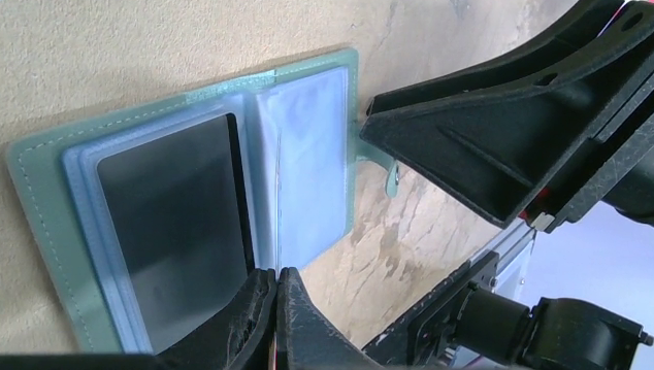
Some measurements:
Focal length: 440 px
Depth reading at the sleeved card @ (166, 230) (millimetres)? 151 millimetres
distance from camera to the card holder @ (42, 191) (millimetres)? 117 millimetres
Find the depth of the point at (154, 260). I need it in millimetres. 151 millimetres
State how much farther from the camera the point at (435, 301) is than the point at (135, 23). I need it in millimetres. 283 millimetres
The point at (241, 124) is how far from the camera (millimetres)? 168 millimetres
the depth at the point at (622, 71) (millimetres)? 177 millimetres
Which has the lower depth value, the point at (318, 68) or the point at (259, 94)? the point at (259, 94)
